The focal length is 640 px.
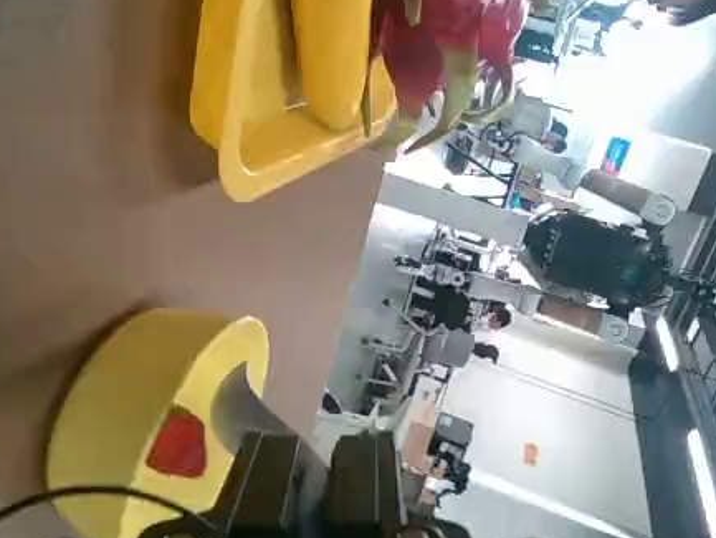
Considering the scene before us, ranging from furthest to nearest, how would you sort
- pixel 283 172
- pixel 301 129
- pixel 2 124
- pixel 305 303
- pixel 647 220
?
1. pixel 647 220
2. pixel 305 303
3. pixel 301 129
4. pixel 283 172
5. pixel 2 124

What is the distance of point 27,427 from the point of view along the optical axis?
0.779ft

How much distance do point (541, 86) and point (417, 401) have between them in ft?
14.142

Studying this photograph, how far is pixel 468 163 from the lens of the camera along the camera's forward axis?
229.55 inches

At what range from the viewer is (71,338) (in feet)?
0.807

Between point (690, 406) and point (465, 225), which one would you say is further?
point (690, 406)

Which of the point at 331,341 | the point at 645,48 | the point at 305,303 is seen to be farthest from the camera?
the point at 645,48

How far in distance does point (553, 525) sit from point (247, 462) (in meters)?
6.293

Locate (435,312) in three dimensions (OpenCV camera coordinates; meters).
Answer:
(0.717, 0.397, 5.923)

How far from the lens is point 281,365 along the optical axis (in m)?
0.533

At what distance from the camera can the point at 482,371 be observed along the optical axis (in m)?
6.828

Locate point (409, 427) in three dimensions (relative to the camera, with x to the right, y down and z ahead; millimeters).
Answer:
(209, 647, 2613)

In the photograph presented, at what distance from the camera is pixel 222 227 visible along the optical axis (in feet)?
1.114

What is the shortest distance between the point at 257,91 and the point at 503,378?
267.18 inches

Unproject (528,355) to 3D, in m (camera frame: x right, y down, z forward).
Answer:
(1.865, 0.942, 7.010)

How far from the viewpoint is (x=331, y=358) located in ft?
2.305

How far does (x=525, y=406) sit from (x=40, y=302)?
6741 millimetres

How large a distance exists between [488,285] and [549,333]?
205.92 inches

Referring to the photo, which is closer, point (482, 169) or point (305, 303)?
point (305, 303)

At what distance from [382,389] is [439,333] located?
72.2cm

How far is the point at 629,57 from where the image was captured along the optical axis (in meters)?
5.859

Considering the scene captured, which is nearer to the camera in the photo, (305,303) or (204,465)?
(204,465)

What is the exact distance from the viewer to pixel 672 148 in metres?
6.103
